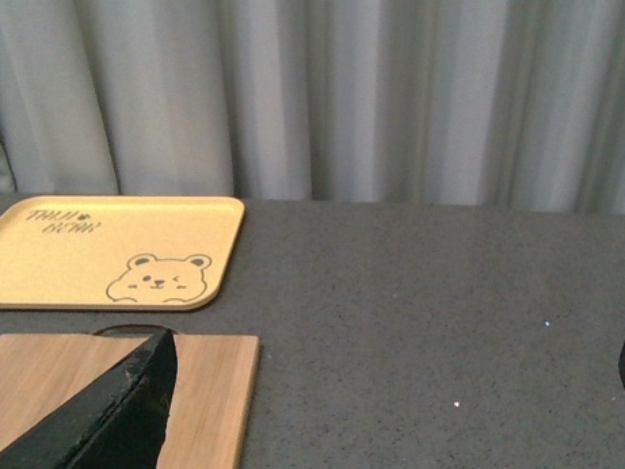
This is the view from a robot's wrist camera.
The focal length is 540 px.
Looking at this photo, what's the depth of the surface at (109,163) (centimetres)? Around 77.1 centimetres.
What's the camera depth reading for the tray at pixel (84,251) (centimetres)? Around 66.3 centimetres.
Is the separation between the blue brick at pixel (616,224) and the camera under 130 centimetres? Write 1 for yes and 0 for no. No blue brick in this image.
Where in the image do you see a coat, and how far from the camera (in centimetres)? Not in the image.
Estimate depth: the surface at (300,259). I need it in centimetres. Around 63.6 centimetres.
